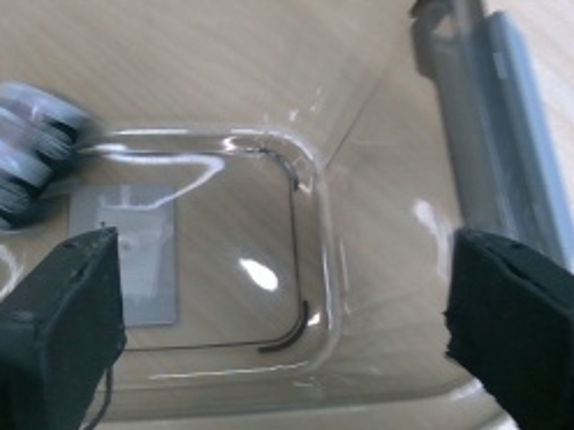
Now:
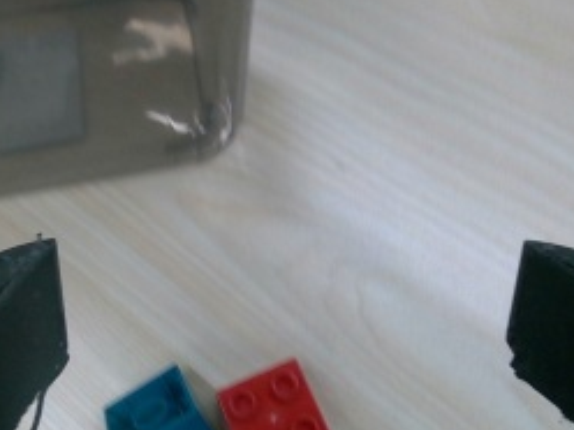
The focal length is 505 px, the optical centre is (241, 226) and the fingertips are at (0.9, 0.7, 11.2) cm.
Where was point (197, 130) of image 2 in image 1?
[292, 334]
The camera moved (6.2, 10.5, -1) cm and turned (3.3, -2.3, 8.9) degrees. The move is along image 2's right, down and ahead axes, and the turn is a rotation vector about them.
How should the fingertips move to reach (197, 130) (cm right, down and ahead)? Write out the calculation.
In image 1: (292, 334)
Lens distortion: small
With the camera's turn undone = (292, 334) rotated by (-3.3, 2.3, -8.9) degrees = (332, 354)
Shift in y = 354 - 130 = 224 px
Pixels from centre = 354 - 226 = 128 px
Depth = (focal length * move down - pixels from centre * move ahead) / shift = (505 * 10.5 - 128 * (-1)) / 224 = (5302.5 - (-128)) / 224 = 5430.5 / 224 = 24.2 cm
Right of the camera = (x - centre x) * depth / focal length = (197 - 241) * 24.2 / 505 = -2.1 cm
Down from the camera = (y - centre y) * depth / focal length = (130 - 226) * 24.2 / 505 = -4.6 cm
Offset = (right, down, depth) - fingertips = (-2.1, -4.6, 24.2) - (0.9, 0.7, 11.2) = (-3.0, -5.3, 13.0) cm
If I closed now, would that point be between the fingertips? no
